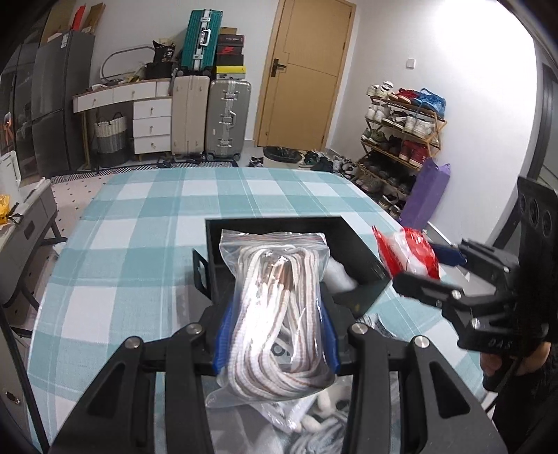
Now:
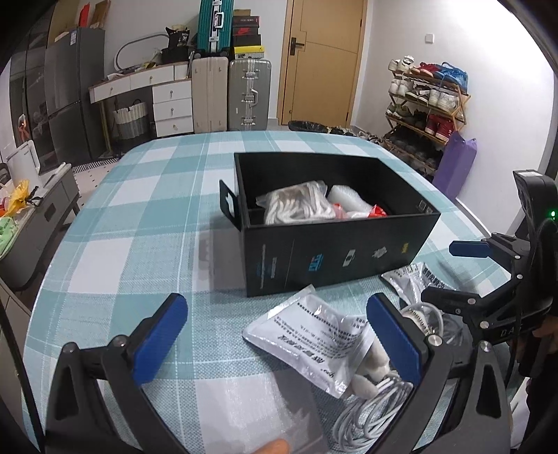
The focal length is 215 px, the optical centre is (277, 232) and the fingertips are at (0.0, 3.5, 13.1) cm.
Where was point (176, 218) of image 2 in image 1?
[154, 270]
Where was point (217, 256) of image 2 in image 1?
[192, 312]
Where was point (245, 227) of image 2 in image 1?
[214, 303]
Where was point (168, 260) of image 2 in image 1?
[150, 314]
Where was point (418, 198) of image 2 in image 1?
[374, 262]
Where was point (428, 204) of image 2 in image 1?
[381, 268]
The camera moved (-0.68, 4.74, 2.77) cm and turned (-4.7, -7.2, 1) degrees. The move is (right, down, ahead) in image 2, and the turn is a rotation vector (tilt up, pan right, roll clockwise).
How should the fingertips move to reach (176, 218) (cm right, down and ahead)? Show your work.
In image 1: (154, 270)
Lens distortion: too large to triangulate
Estimated depth ≈ 23.2 cm
Right of the camera ≈ -11.9 cm
Down from the camera ≈ -1.6 cm
Offset = (right, down, depth) − fingertips = (-11.9, -1.6, 23.2) − (0.0, 3.5, 13.1) = (-11.9, -5.1, 10.1) cm
Between the fingers? no
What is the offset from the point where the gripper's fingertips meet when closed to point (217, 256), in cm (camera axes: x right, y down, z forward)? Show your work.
In image 1: (192, 312)
Lens distortion: too large to triangulate
Estimated depth ≈ 19.6 cm
Right of the camera ≈ -5.7 cm
Down from the camera ≈ 2.3 cm
Offset = (right, down, depth) − fingertips = (-5.7, 2.3, 19.6) − (0.0, 3.5, 13.1) = (-5.7, -1.2, 6.5) cm
Between the fingers? no
